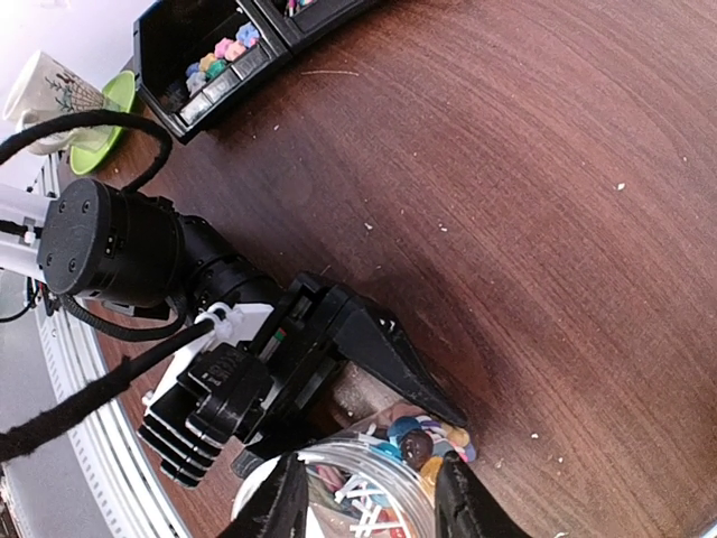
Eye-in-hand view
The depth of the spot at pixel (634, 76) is 19.0 centimetres.
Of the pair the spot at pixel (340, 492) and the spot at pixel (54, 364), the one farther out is the spot at pixel (54, 364).
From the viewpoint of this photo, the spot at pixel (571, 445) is 17.1 centimetres away.
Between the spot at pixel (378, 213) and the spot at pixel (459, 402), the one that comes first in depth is the spot at pixel (459, 402).
